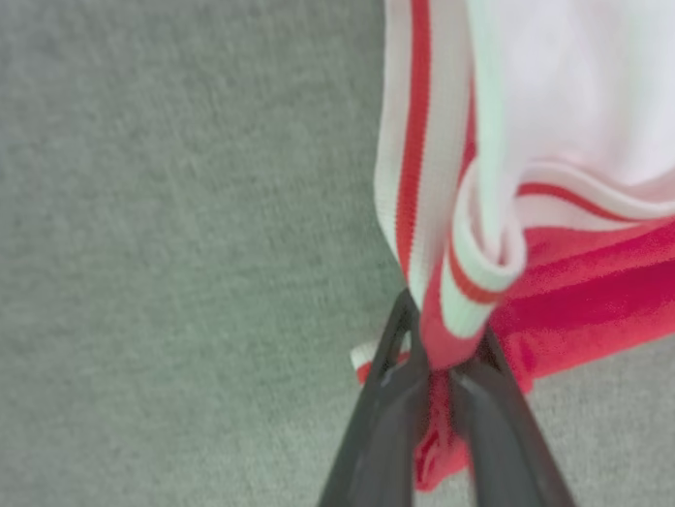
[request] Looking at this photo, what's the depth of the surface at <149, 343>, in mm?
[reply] 135
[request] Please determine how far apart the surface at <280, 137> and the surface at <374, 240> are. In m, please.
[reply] 0.032
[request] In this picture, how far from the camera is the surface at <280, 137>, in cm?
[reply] 11.1
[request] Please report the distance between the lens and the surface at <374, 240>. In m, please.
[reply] 0.118
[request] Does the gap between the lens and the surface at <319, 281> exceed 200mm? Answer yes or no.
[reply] No
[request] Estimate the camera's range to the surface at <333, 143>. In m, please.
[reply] 0.111
